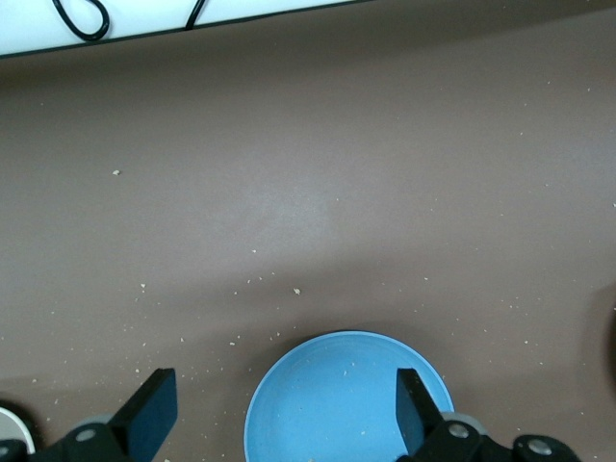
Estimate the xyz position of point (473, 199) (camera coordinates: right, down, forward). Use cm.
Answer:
(16.6, -3.6, 38.1)

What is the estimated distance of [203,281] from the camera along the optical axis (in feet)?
1.192

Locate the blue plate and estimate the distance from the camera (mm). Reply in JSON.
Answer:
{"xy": [327, 395], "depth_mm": 362}

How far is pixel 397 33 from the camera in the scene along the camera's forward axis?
0.378m

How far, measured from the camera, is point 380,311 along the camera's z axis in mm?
373

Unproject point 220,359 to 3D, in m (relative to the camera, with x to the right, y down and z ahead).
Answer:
(-0.089, 0.122, 0.363)

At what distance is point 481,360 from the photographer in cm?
37.9

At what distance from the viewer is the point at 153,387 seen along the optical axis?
0.432 feet

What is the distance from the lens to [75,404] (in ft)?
1.162

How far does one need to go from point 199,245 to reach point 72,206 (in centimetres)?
12.7

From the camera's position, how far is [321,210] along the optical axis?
1.218 feet

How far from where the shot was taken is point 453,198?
379 millimetres

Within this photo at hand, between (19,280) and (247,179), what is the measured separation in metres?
0.238

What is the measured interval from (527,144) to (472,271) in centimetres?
14.5

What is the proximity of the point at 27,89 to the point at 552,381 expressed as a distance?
601 millimetres

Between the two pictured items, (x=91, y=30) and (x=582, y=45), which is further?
(x=582, y=45)

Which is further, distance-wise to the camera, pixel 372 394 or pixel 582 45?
pixel 582 45
